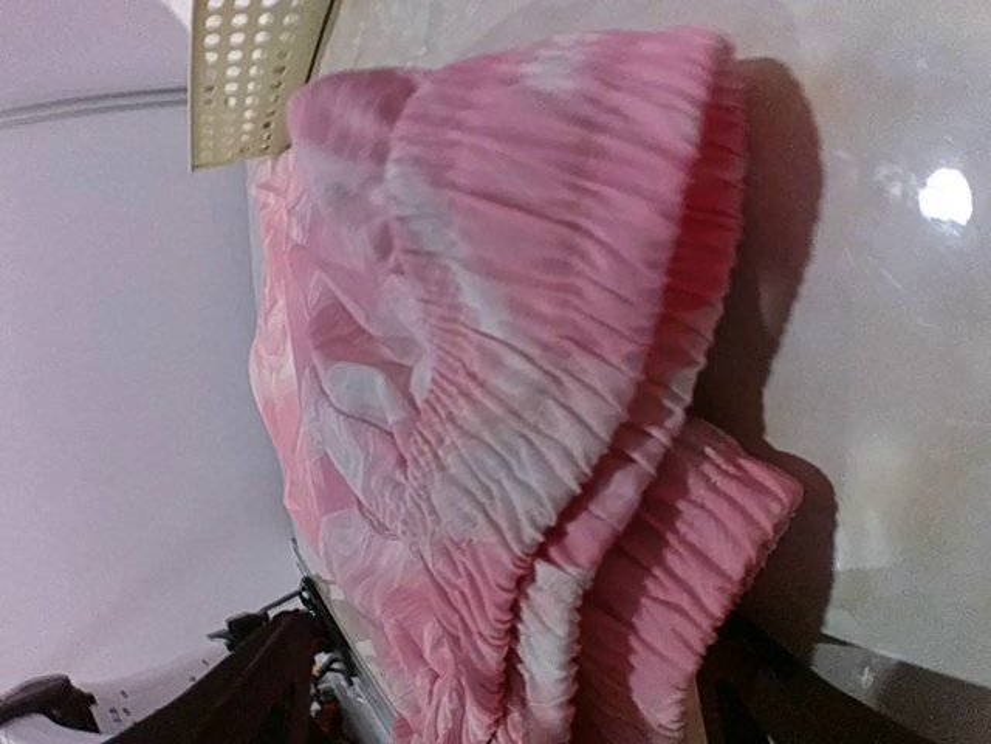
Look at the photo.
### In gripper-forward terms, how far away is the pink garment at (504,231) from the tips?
0.4 inches

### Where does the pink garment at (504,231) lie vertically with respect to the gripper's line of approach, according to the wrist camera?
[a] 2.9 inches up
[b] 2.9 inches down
a

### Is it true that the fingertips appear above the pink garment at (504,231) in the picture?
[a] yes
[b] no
b

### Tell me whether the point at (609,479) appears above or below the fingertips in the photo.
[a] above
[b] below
a

